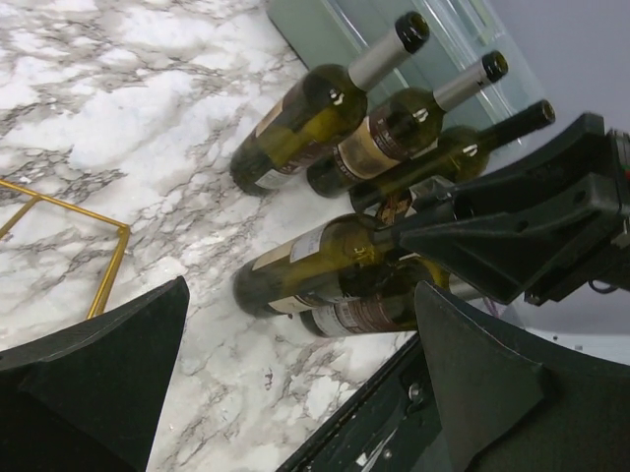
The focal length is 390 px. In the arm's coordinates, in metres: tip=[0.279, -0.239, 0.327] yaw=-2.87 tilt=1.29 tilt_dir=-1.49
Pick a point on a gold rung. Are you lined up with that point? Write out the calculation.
Gold rung: at (99, 302)
Where the gripper would land, going straight down: (140, 347)
Offset right in the image: about -0.046 m
Offset up in the image: about 0.040 m
Image right, in the arm's axes = (cos(yaw), sin(yaw)) = (cos(-2.87), sin(-2.87)) = (-0.963, -0.268)
Image up, in the arm's axes = (-sin(yaw), cos(yaw)) = (0.268, -0.963)
Move = offset right * image right + offset up * image up = -0.046 * (-0.963, -0.268) + 0.040 * (0.268, -0.963) = (0.055, -0.026) m
Target = tip + move = (0.279, -0.239) + (0.055, -0.026) = (0.334, -0.265) m
Length of the move = sqrt(0.055^2 + (-0.026)^2) = 0.061 m
Lined up (within 0.02 m)? 0.061 >= 0.02, so no
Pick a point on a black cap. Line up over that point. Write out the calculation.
Black cap: at (411, 29)
Where the gripper would land, going straight down: (140, 347)
Offset right in the image: about 0.101 m
Offset up in the image: about 0.215 m
Image right, in the arm's axes = (cos(yaw), sin(yaw)) = (cos(-2.87), sin(-2.87)) = (-0.963, -0.268)
Image up, in the arm's axes = (-sin(yaw), cos(yaw)) = (0.268, -0.963)
Move = offset right * image right + offset up * image up = 0.101 * (-0.963, -0.268) + 0.215 * (0.268, -0.963) = (-0.040, -0.234) m
Target = tip + move = (0.279, -0.239) + (-0.040, -0.234) = (0.239, -0.473) m
Length of the move = sqrt((-0.040)^2 + (-0.234)^2) = 0.237 m
Lined up before the move (within 0.02 m)? 0.237 >= 0.02, so no
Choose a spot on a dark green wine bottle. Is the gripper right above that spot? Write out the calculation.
Dark green wine bottle: at (460, 157)
Where the gripper would land, going straight down: (140, 347)
Offset right in the image: about 0.290 m
Offset up in the image: about 0.222 m
Image right, in the arm's axes = (cos(yaw), sin(yaw)) = (cos(-2.87), sin(-2.87)) = (-0.963, -0.268)
Image up, in the arm's axes = (-sin(yaw), cos(yaw)) = (0.268, -0.963)
Move = offset right * image right + offset up * image up = 0.290 * (-0.963, -0.268) + 0.222 * (0.268, -0.963) = (-0.220, -0.292) m
Target = tip + move = (0.279, -0.239) + (-0.220, -0.292) = (0.059, -0.531) m
Length of the move = sqrt((-0.220)^2 + (-0.292)^2) = 0.366 m
Lined up (within 0.02 m)? 0.366 >= 0.02, so no
